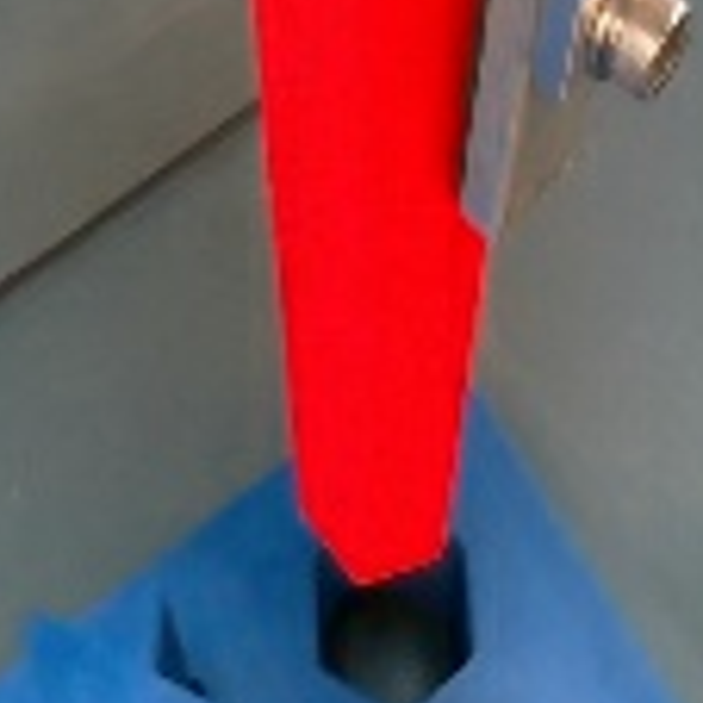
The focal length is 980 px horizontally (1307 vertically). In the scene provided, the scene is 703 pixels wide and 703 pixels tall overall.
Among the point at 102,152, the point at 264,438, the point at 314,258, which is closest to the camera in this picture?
the point at 314,258

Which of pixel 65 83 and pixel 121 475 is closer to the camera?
pixel 121 475

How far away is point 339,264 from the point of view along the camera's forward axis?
0.492 ft

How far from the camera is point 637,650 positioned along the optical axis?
0.819 ft

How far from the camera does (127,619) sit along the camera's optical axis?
0.658ft

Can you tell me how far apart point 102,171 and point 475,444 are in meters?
0.169

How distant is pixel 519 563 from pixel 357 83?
0.159 m

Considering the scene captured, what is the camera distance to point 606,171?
0.376 metres

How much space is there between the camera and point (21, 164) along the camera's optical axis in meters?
0.345

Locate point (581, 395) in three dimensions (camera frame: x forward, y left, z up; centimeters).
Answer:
(33.7, -7.9, -1.1)

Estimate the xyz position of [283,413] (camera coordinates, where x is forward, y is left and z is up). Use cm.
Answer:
(33.5, 2.3, -1.5)

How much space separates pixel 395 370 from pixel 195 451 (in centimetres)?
17.2

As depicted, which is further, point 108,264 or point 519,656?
point 108,264

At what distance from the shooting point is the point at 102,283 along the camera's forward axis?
1.167ft

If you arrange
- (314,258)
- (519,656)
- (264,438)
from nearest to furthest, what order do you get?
(314,258) → (519,656) → (264,438)

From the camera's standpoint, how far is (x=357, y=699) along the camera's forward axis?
0.245m

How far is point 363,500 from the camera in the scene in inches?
7.85

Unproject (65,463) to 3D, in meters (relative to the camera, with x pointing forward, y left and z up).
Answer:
(0.327, 0.096, -0.028)

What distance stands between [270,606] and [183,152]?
16.5 cm

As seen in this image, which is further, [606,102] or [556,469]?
[606,102]

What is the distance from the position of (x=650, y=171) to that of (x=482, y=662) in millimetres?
188

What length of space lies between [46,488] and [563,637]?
0.172 metres

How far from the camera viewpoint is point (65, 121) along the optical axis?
35.0cm
